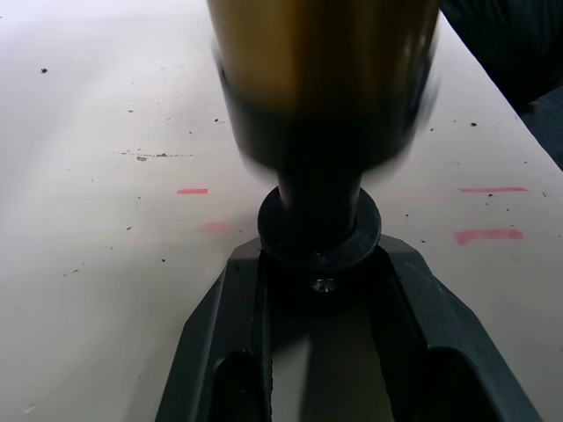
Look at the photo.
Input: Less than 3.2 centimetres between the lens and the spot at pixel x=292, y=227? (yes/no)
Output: No
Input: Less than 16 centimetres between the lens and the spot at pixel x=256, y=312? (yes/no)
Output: Yes
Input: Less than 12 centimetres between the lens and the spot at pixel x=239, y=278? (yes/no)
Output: Yes
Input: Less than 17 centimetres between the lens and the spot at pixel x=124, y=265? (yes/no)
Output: Yes
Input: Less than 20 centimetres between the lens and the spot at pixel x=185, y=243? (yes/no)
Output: Yes
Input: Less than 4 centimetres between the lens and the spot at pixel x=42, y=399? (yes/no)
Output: No
